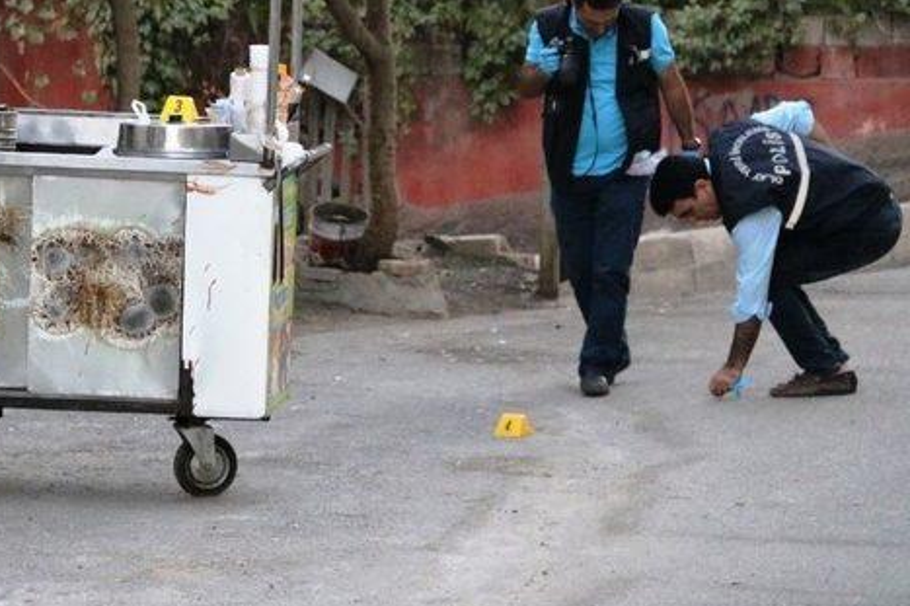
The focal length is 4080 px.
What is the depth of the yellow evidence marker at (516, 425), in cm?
1594.7
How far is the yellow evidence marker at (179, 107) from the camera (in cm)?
1351.4
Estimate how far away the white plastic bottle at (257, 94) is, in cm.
1367.3
